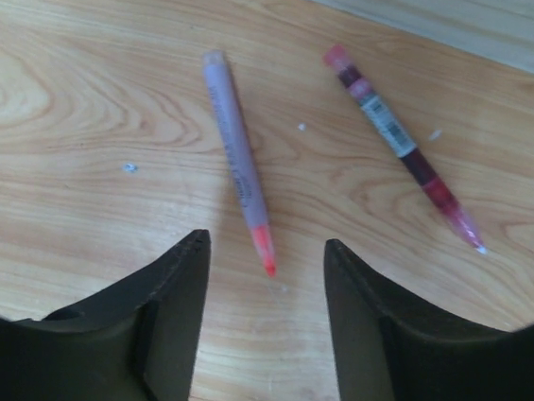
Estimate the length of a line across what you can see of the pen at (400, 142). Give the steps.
Actual size: about 12.0 cm
Edges: (330, 49), (485, 253)
Apparent size = sqrt((485 - 330)^2 + (253 - 49)^2) = 256 px
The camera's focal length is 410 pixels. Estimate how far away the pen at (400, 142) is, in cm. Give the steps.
Depth = focal length * actual size / apparent size = 410 * 12.0 / 256 = 19.2 cm
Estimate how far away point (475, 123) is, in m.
0.194
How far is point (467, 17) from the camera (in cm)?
16.1
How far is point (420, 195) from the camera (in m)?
0.196
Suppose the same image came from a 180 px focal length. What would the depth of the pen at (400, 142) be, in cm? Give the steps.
Depth = focal length * actual size / apparent size = 180 * 12.0 / 256 = 8.4 cm
